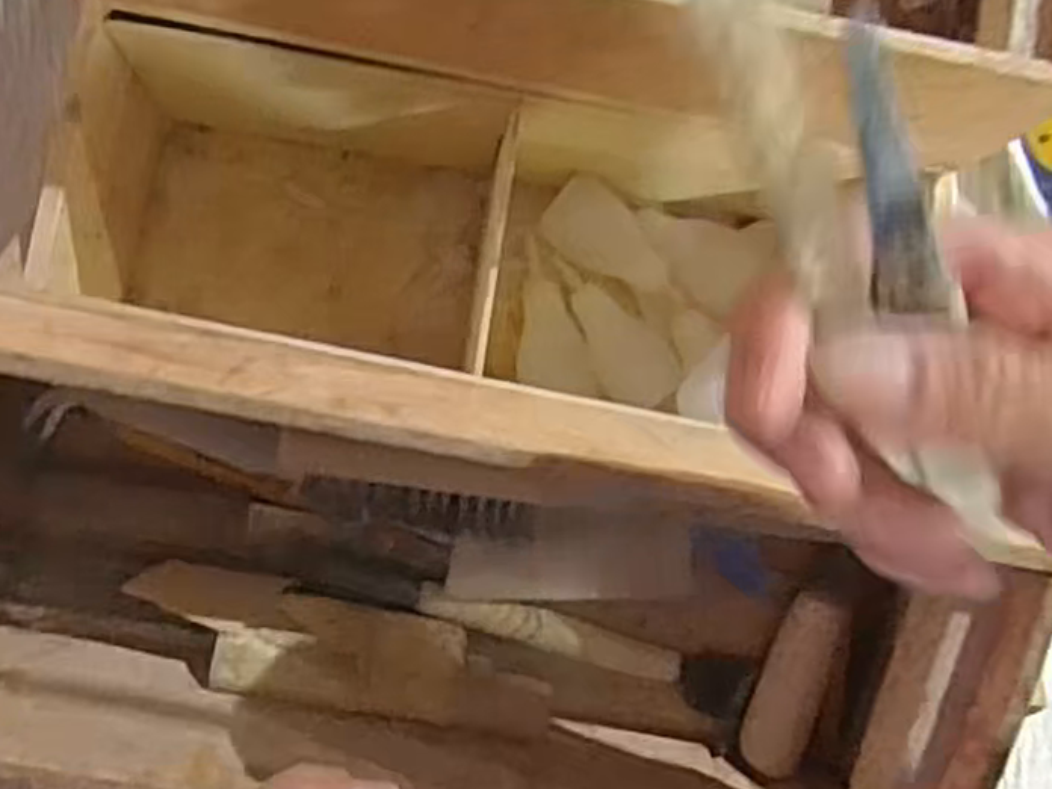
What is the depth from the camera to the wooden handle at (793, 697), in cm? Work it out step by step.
Edges: (829, 593), (757, 776)
Real size across the view ≈ 6.5 cm
Size in the image = √((829 − 757)² + (776 − 593)²) = 197 px
Focal length ≈ 1010 px
Distance = focal length × real size ÷ size in the image = 1010 × 6.5 ÷ 197 = 33.3 cm
